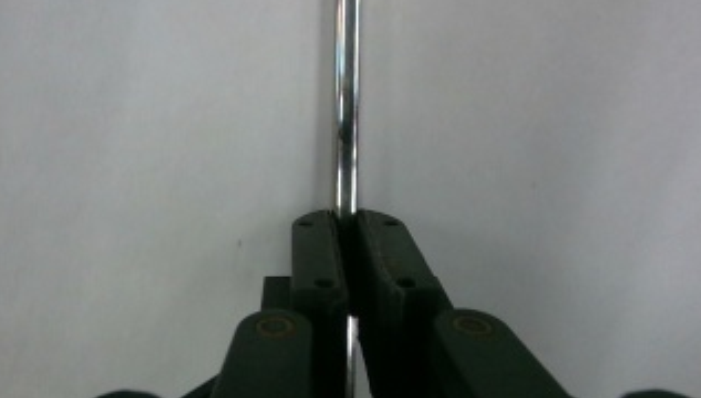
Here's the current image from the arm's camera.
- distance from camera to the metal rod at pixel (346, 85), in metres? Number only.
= 0.105
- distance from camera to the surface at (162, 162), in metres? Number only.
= 0.101
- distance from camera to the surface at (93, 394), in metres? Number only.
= 0.106
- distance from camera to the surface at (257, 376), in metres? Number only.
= 0.059
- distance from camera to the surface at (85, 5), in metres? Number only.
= 0.095
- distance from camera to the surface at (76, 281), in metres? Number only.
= 0.102
